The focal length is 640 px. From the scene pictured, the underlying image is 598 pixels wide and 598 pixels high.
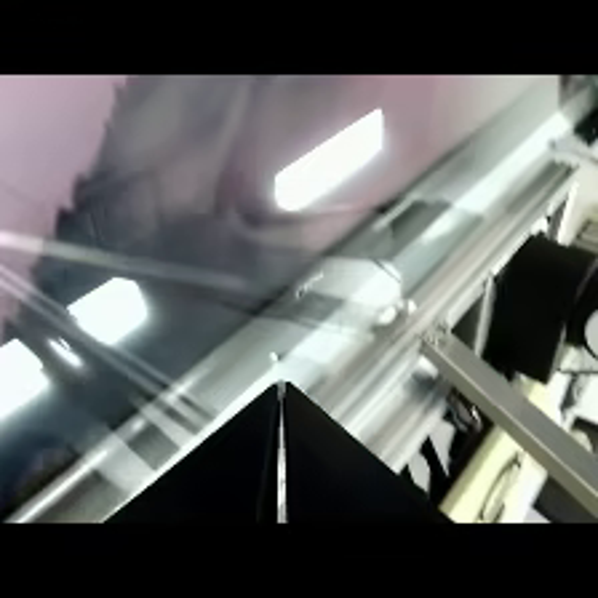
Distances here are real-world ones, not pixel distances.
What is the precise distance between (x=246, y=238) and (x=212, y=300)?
0.037 m

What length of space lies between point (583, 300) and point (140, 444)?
45.0 centimetres

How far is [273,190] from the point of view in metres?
0.333

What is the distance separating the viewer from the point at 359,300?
44.6 centimetres

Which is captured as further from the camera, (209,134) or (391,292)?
(391,292)

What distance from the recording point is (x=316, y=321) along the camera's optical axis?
41.3cm

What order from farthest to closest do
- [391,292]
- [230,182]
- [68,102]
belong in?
[391,292] > [230,182] > [68,102]

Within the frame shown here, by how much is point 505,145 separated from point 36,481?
47.1 cm

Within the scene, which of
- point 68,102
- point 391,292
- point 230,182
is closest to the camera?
point 68,102

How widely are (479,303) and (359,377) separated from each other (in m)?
0.182

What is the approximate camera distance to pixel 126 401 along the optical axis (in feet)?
1.021

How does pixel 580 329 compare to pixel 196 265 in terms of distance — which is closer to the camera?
pixel 196 265

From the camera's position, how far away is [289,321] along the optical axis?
1.295ft

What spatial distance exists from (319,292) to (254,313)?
60mm

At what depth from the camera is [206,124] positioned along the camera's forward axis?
0.272 metres

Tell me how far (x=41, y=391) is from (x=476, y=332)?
479mm

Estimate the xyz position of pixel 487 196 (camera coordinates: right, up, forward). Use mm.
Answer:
(184, 100, 565)

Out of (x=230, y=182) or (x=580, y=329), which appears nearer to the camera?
(x=230, y=182)

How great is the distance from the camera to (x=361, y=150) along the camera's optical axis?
38.7 centimetres

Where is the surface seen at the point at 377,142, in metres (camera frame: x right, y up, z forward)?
(0.062, 0.104, 0.400)

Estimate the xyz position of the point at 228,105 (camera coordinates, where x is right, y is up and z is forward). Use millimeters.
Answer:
(-22, 89, 278)

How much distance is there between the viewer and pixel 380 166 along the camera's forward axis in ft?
1.363

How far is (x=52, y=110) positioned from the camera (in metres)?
0.212
